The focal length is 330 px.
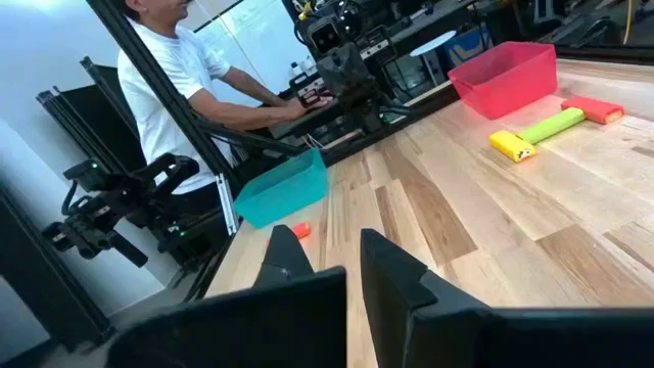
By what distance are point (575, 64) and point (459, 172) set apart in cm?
32.1

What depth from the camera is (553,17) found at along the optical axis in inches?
113.67

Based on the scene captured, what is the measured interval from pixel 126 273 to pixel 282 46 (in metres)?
2.484

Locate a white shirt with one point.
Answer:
[169,71]

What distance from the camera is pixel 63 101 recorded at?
8.096ft

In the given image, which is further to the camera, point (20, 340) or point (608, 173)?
point (20, 340)

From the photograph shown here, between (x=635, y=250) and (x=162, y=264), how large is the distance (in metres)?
3.374

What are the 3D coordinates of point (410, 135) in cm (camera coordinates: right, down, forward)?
(15.9, -10.0, 68.4)

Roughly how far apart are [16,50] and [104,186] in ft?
9.314

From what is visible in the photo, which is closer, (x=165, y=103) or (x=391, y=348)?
(x=391, y=348)

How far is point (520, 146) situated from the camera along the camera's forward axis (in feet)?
1.349

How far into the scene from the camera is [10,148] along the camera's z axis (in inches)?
95.28

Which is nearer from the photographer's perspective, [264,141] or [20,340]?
[264,141]

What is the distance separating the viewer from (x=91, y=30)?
287.6 centimetres

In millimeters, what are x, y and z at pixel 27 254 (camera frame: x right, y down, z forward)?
(-2429, 556, 2597)

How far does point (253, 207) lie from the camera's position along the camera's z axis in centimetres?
64.2

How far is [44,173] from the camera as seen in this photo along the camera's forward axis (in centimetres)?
249.5

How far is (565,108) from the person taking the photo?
0.433 meters
